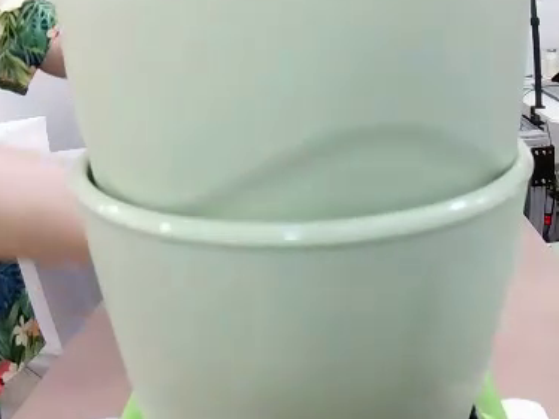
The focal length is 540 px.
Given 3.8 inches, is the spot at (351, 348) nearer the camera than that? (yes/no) Yes.
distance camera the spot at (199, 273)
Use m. 0.066 meters.
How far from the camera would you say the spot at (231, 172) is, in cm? 6.2 centimeters.
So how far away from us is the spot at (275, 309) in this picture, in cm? 6.7 centimeters.
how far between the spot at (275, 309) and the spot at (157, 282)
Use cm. 1.6 centimeters.
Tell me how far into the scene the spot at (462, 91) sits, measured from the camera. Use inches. 2.4 inches.
